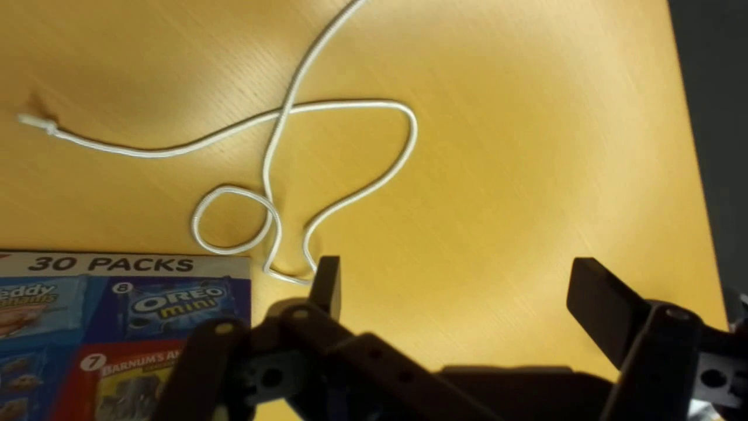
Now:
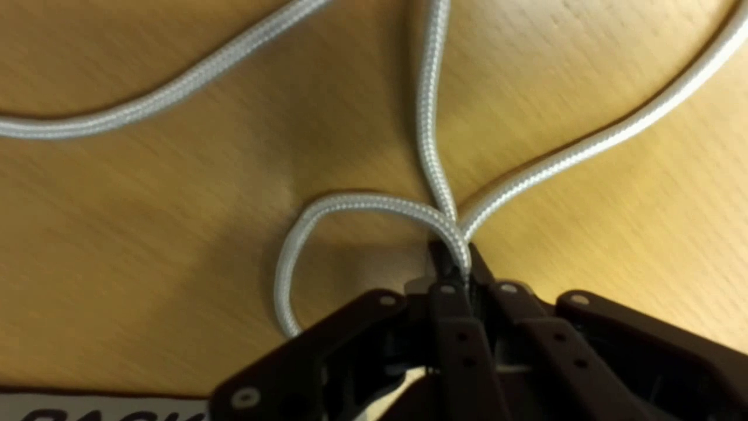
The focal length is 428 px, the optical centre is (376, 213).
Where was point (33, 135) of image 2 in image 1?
[136, 154]
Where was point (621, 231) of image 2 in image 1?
[369, 209]
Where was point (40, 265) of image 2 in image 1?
[122, 203]
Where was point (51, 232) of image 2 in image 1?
[131, 190]
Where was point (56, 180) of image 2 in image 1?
[139, 170]
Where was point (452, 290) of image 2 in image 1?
on the gripper
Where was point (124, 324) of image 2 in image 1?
[155, 231]
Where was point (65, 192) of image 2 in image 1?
[142, 174]
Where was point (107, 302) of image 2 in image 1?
[149, 221]
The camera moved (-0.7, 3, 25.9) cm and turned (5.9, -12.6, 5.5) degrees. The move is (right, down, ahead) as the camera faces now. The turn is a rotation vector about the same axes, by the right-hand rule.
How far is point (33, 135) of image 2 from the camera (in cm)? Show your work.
Match in image 1: (136, 154)
Lens distortion: small
With the camera's turn undone = (136, 154) rotated by (-5.9, 12.6, -5.5) degrees = (247, 219)
Disparity in x = 247 - 33 = 214 px
Pixels from centre = 247 - 376 = -129 px
Depth = (focal length × move right - pixels from centre × move ahead) / disparity = (428 × (-0.7) - (-129) × 25.9) / 214 = (-299.6 - (-3341.1)) / 214 = 3041.5 / 214 = 14.2 cm
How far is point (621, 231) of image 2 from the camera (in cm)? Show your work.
Match in image 1: (369, 209)
Lens distortion: small
With the camera's turn undone = (369, 209) rotated by (-5.9, 12.6, -5.5) degrees = (466, 250)
Disparity in x = 466 - 621 = -155 px
Pixels from centre = 466 - 376 = 90 px
Depth = (focal length × move right - pixels from centre × move ahead) / disparity = (428 × (-0.7) - 90 × 25.9) / (-155) = (-299.6 - 2331) / (-155) = -2630.6 / (-155) = 17.0 cm
